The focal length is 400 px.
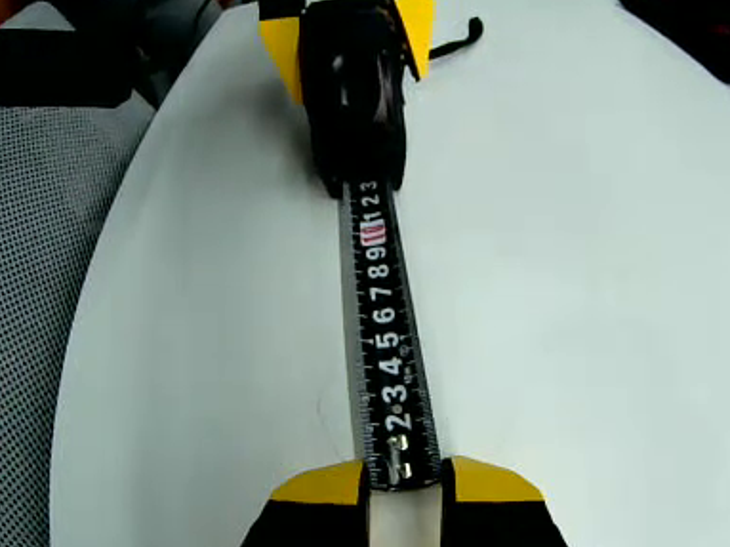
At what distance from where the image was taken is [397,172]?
0.191m

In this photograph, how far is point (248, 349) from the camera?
0.155 meters

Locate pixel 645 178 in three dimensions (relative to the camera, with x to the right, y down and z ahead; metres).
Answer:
(0.150, -0.051, 0.176)

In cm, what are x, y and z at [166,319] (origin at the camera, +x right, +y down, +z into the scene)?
(-9.0, 2.1, 16.7)

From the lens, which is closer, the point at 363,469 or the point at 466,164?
the point at 363,469

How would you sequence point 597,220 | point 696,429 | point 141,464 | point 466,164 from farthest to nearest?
point 466,164 → point 597,220 → point 141,464 → point 696,429

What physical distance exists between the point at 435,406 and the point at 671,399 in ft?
0.309

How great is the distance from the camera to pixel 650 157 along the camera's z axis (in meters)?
0.184

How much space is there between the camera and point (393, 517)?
0.377 ft

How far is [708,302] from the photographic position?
13.4 centimetres

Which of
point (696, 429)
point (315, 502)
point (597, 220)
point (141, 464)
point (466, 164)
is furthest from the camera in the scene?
point (466, 164)

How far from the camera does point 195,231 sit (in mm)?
193

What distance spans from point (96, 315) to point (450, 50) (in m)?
0.291

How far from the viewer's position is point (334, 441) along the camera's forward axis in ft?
0.431

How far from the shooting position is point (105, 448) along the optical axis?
0.136 meters

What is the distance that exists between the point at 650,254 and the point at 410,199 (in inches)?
4.63

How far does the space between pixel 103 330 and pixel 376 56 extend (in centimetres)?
18.4

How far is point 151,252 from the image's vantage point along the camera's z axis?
19.1cm

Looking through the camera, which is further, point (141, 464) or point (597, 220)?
point (597, 220)

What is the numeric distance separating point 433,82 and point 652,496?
0.255 meters

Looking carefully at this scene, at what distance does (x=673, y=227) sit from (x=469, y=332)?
122 millimetres

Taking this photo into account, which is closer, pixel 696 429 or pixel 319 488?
pixel 319 488

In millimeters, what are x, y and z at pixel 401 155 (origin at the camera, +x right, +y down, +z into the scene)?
(17, -57, 187)
